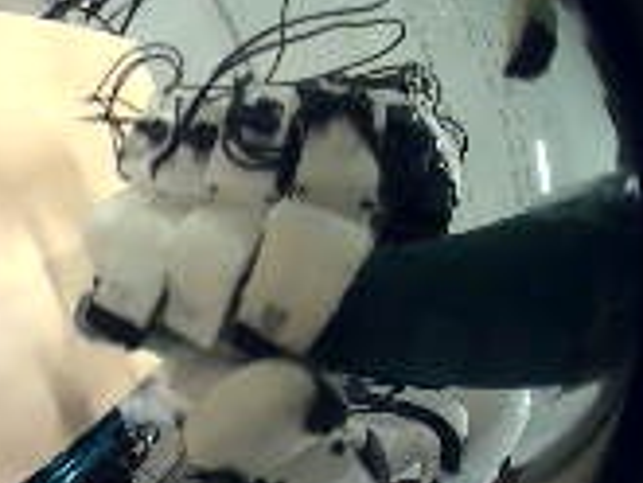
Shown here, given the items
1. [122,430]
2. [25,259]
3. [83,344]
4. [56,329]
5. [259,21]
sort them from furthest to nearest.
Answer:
[259,21] > [122,430] > [83,344] > [56,329] > [25,259]

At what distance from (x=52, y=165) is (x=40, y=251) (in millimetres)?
150

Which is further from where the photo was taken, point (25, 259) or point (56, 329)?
point (56, 329)

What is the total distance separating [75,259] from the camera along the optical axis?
0.332 meters

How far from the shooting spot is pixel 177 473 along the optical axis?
1300mm

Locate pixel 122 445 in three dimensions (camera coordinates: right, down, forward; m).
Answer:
(-0.320, 0.421, 0.412)

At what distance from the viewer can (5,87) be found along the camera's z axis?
0.226 metres

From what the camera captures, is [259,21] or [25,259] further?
[259,21]

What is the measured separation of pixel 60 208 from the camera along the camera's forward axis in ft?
1.026

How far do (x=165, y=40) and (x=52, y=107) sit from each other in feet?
3.097

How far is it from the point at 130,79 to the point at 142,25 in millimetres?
756

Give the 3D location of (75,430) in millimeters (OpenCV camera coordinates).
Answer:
(-316, 306, 282)

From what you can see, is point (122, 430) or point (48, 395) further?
point (122, 430)

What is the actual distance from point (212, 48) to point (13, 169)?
3.396ft

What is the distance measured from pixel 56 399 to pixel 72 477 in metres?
0.201

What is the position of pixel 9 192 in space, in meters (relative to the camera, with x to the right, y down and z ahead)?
(-0.384, -0.078, 0.225)

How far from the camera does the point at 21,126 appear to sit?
0.826 ft

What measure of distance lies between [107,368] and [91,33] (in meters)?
0.736

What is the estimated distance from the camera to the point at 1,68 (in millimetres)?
219

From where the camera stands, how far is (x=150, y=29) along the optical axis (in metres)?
0.986

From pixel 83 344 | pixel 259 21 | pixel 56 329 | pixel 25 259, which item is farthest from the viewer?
pixel 259 21

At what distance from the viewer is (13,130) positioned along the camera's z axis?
0.782ft

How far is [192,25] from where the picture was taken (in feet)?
3.275
